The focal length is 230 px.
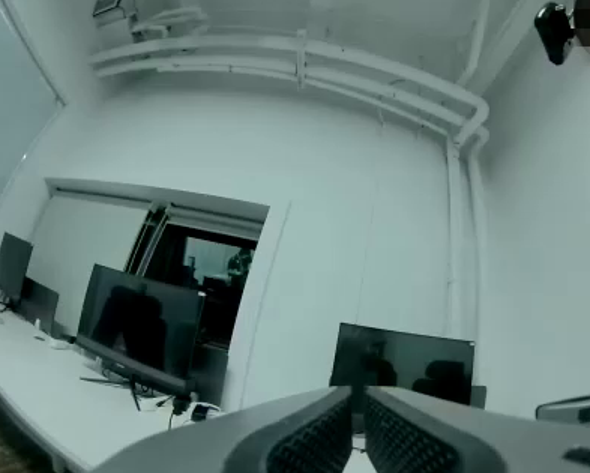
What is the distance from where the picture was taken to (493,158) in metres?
1.290

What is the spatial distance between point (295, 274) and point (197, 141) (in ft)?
3.792

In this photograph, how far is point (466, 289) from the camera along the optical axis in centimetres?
103.1

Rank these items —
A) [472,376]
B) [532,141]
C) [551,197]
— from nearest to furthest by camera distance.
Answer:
[472,376] → [551,197] → [532,141]

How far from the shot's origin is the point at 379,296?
1.057 meters

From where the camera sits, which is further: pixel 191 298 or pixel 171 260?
pixel 171 260

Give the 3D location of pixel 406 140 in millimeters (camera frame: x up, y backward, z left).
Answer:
(761, -1541, -802)

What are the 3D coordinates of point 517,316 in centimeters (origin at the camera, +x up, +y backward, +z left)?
(-38.1, -75.0, -111.7)

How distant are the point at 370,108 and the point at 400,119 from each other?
254mm

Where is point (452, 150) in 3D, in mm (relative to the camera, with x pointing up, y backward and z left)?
(690, -1399, -1129)

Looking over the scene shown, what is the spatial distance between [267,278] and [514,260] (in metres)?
1.366

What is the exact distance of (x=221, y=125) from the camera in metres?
1.606

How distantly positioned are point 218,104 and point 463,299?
218.8cm

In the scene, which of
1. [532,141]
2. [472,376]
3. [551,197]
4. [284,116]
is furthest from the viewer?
[284,116]

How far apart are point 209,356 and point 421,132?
2036 millimetres

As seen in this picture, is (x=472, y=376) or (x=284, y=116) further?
(x=284, y=116)

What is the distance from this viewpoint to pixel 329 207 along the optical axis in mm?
1284

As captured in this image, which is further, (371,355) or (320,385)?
(320,385)

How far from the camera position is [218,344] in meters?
1.212

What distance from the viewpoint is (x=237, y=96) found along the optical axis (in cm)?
176.4

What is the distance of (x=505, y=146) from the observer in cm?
116.8

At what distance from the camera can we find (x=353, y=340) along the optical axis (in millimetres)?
779

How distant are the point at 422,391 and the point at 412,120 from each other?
6.107 feet
